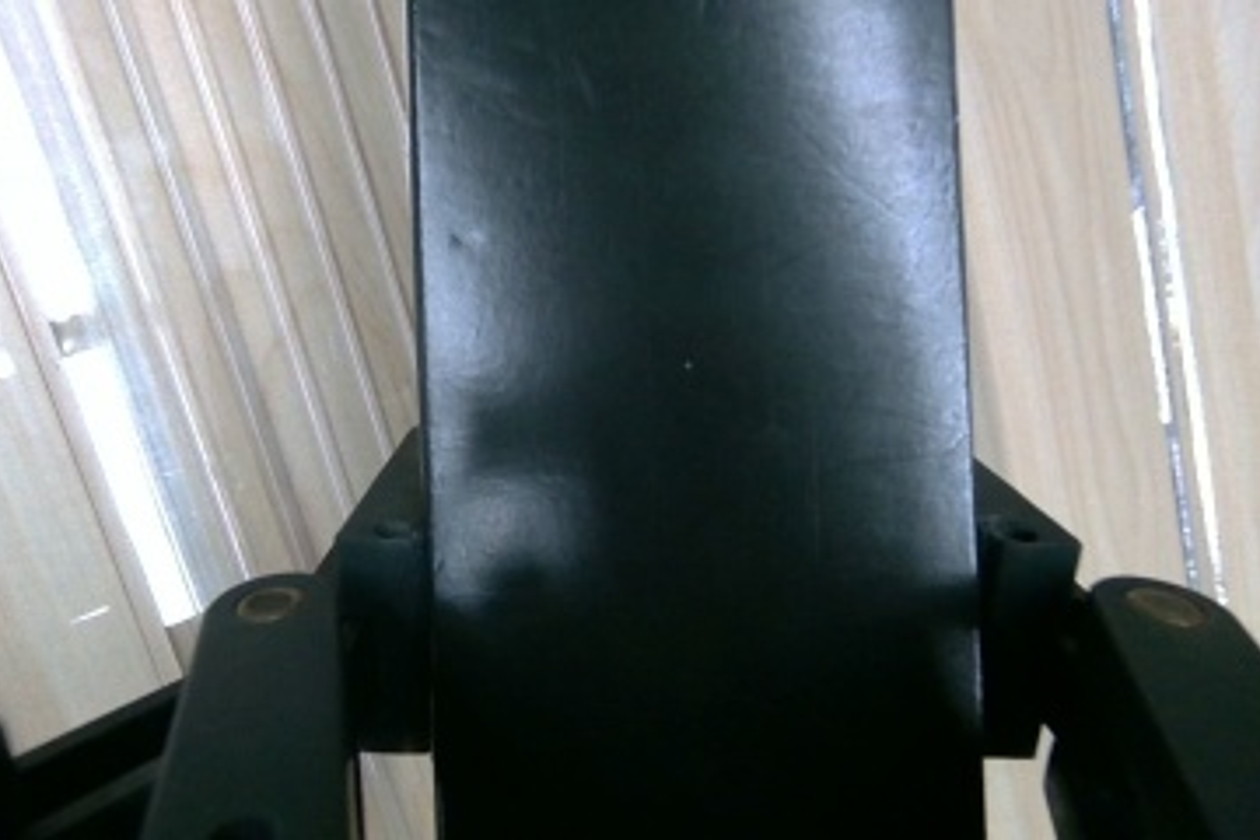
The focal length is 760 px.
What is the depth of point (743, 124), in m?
0.071
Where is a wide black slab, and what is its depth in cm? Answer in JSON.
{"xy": [701, 432], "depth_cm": 7.1}
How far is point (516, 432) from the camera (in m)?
0.071
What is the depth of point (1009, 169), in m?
0.176
